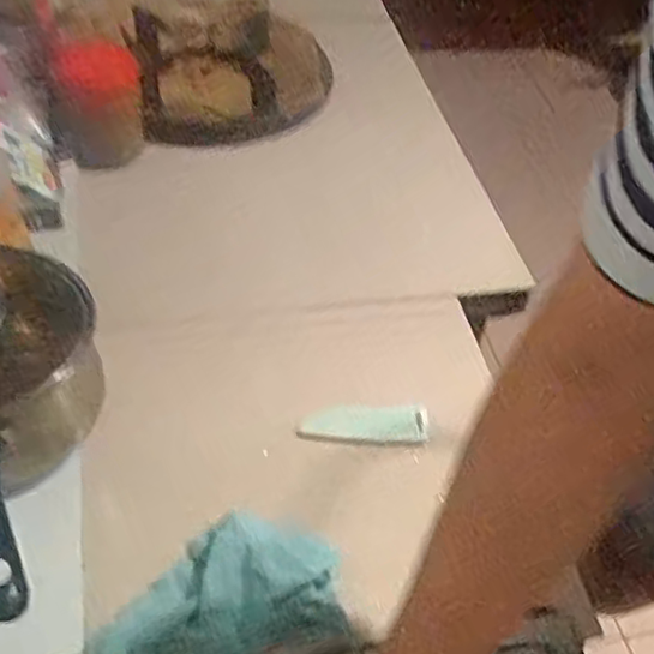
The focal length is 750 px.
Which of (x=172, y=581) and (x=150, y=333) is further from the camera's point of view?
(x=150, y=333)

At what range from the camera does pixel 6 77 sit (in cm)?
84.1

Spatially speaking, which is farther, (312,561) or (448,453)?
(448,453)

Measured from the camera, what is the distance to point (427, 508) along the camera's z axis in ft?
2.157

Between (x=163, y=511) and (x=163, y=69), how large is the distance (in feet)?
2.065

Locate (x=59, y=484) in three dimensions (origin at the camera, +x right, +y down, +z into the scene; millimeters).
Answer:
(-201, 120, 565)

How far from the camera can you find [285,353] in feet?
2.465

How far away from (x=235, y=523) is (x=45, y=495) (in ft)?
0.486

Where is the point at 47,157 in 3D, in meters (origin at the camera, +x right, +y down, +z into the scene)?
(-0.289, -0.170, 0.828)

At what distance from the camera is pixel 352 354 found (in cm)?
76.9

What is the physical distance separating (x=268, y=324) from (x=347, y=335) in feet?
0.262

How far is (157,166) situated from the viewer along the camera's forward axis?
0.911 m

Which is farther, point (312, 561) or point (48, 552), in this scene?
point (48, 552)

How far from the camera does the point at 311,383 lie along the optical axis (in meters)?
0.762

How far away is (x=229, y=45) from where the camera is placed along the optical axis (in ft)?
3.747

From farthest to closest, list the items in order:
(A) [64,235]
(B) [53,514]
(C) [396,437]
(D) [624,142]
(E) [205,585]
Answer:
(A) [64,235]
(C) [396,437]
(B) [53,514]
(E) [205,585]
(D) [624,142]

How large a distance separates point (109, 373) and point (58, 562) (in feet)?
0.580

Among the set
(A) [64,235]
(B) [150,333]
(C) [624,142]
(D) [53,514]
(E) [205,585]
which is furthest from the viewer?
(A) [64,235]

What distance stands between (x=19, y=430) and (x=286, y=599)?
0.701ft

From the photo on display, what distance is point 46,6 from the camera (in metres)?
1.050

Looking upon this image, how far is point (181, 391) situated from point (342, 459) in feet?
0.595

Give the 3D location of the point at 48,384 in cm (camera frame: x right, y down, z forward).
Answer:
(-18.9, 4.2, 52.0)

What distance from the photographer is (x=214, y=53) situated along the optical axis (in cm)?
112.8
